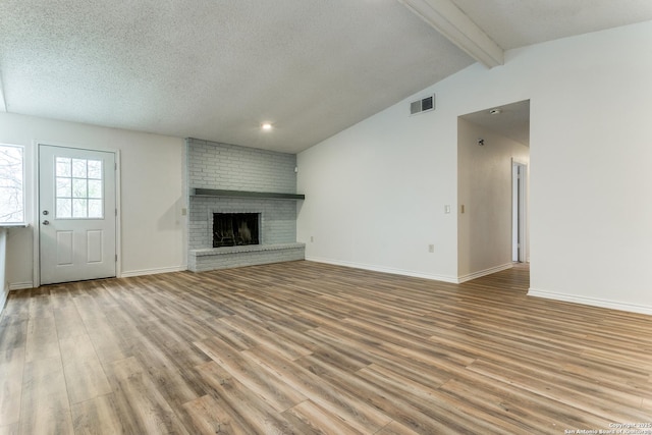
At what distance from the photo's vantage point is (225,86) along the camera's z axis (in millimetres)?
4223

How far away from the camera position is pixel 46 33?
115 inches

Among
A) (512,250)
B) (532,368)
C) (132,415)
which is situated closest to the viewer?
(132,415)

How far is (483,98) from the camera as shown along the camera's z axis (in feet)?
14.1

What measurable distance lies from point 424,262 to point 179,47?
4.23m

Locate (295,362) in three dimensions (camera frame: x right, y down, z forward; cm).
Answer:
(-20, 97, 216)

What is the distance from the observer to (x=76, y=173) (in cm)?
488

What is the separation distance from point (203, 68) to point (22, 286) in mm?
3907

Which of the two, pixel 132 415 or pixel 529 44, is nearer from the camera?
pixel 132 415

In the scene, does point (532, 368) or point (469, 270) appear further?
point (469, 270)

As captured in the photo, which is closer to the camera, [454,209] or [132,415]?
[132,415]

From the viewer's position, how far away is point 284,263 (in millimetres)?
6664

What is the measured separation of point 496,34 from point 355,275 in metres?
3.72

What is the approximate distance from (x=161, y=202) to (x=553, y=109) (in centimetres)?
588

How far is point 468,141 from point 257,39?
3.24 meters

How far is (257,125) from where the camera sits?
5.62 metres

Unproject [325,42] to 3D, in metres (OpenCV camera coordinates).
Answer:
(-0.01, -1.96, 3.61)

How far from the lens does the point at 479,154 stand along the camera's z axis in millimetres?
5043

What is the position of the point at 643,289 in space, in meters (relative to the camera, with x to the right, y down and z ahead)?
(3.15, 0.72, 3.20)

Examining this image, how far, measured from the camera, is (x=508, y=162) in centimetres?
579

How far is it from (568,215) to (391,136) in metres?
2.77

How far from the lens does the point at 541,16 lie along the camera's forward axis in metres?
3.29

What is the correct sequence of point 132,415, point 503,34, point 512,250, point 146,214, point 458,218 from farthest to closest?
point 512,250, point 146,214, point 458,218, point 503,34, point 132,415
